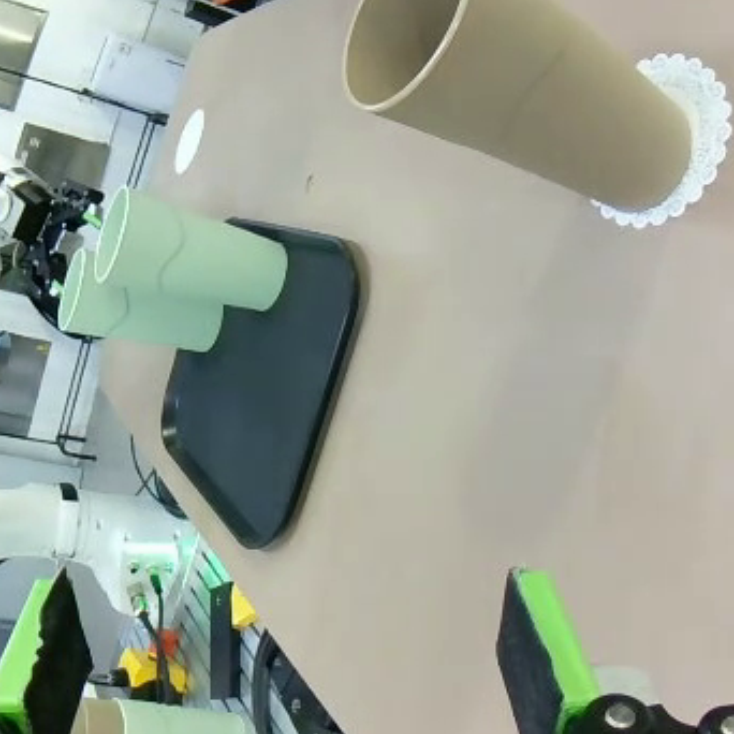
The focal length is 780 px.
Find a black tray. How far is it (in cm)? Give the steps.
Location: (245, 404)
Opposite edges: (214, 507), (301, 230)
Span in pixels = √((301 − 214)² + (507 − 230)²) = 290 px
Real span ≈ 26.4 cm
Distance = focal length × real span / span in pixels = 780 × 26.4 / 290 = 71.0 cm
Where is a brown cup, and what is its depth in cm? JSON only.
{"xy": [460, 54], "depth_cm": 26.2}
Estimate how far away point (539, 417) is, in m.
0.40
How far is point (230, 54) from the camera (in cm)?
99.4
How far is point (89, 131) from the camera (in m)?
4.20
